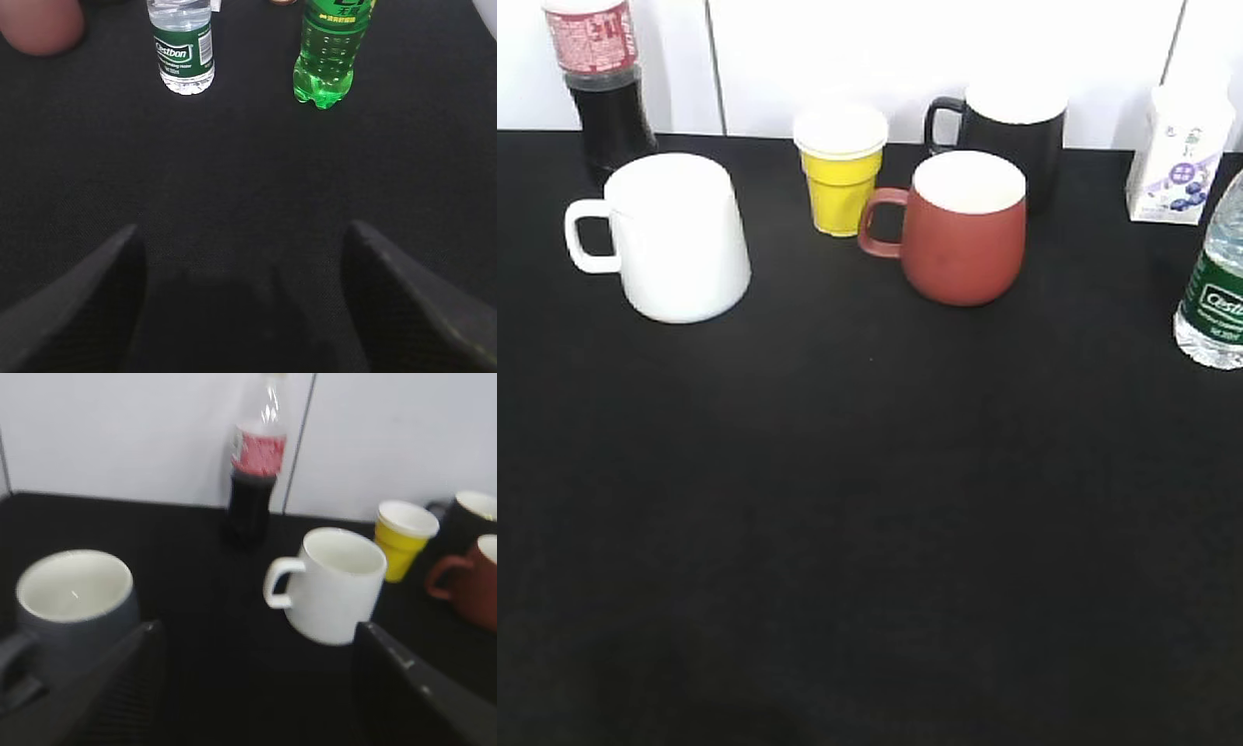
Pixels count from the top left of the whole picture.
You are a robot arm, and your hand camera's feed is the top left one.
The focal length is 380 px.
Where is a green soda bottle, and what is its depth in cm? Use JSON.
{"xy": [332, 55], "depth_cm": 27.8}
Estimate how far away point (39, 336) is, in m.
0.065
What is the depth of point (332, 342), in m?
0.216
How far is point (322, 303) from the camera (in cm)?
22.9
